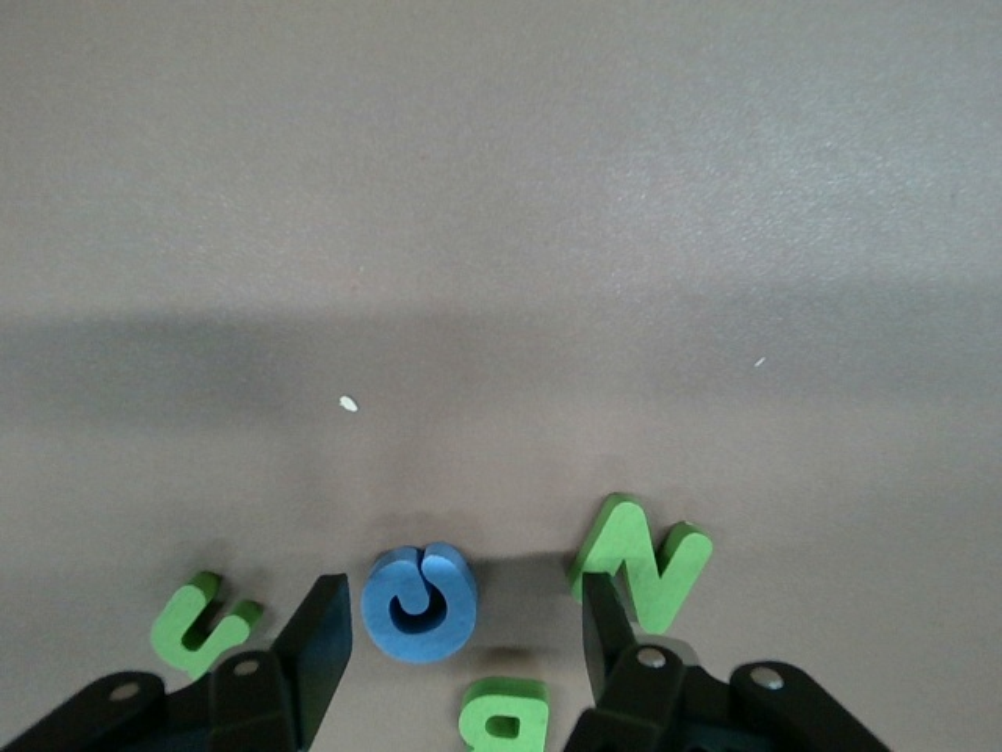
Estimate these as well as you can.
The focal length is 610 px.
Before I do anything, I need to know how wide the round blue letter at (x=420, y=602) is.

approx. 0.031 meters

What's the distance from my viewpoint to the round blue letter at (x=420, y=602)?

approx. 0.161 meters

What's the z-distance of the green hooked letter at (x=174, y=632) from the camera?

approx. 0.164 meters

